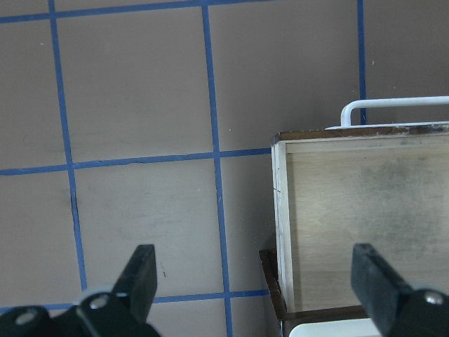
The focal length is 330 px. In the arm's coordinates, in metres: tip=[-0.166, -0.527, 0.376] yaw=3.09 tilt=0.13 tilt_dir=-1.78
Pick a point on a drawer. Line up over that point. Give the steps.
Drawer: at (364, 225)
Going straight down, the gripper lands at: (238, 173)
Offset right in the image ~ 0.155 m
Offset up in the image ~ -0.057 m
Image right, in the arm's axes = (cos(yaw), sin(yaw)) = (cos(3.09), sin(3.09)) = (-0.999, 0.052)
Image up, in the arm's axes = (-sin(yaw), cos(yaw)) = (-0.052, -0.999)
Move = offset right * image right + offset up * image up = 0.155 * (-0.999, 0.052) + (-0.057) * (-0.052, -0.999) = (-0.152, 0.065) m
Target = tip + move = (-0.166, -0.527) + (-0.152, 0.065) = (-0.318, -0.462) m
Distance to move = sqrt((-0.152)**2 + 0.065**2) = 0.165 m
Lined up before moving (within 0.02 m)? 0.165 >= 0.02, so no
